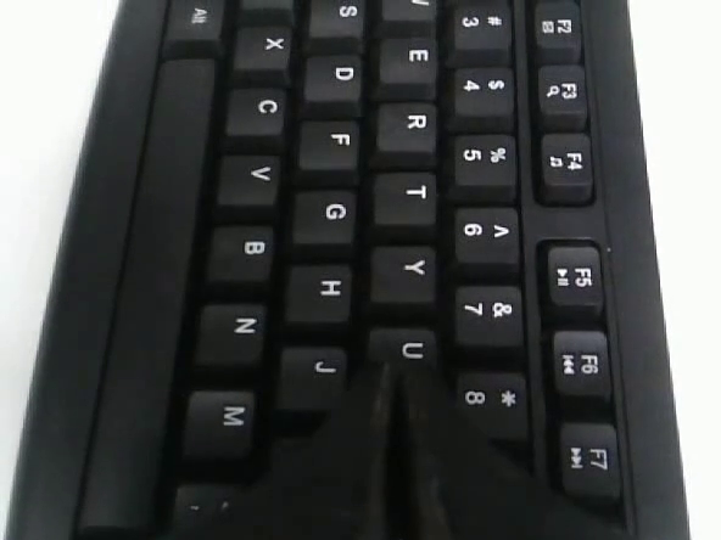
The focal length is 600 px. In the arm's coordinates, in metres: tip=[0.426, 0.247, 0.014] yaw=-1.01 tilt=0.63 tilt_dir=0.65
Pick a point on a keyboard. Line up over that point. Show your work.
Keyboard: at (325, 187)
Going straight down, the gripper lands at: (397, 435)
Offset right in the picture: about -0.018 m
Offset up in the picture: about 0.057 m
Picture right, in the arm's axes = (cos(yaw), sin(yaw)) = (cos(-1.01), sin(-1.01)) = (0.532, -0.847)
Picture up, in the arm's axes = (-sin(yaw), cos(yaw)) = (0.847, 0.532)
Move = offset right * picture right + offset up * picture up = -0.018 * (0.532, -0.847) + 0.057 * (0.847, 0.532) = (0.039, 0.046) m
New position = tip + move = (0.426, 0.247) + (0.039, 0.046) = (0.465, 0.293) m
Length of the move = sqrt(0.039^2 + 0.046^2) = 0.060 m
Lined up to begin with (within 0.02 m)? 0.060 >= 0.02, so no
